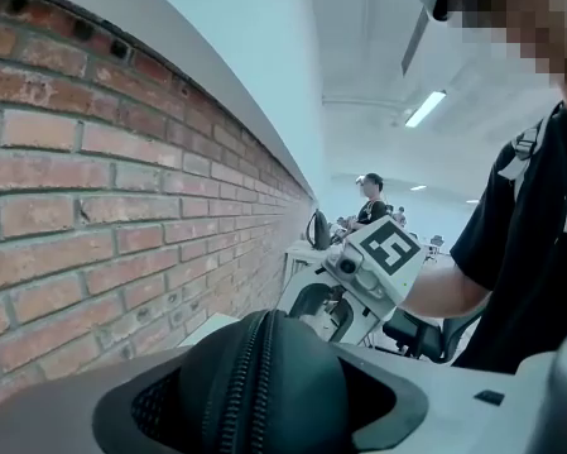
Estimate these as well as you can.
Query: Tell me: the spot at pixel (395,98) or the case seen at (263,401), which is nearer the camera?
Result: The case seen at (263,401).
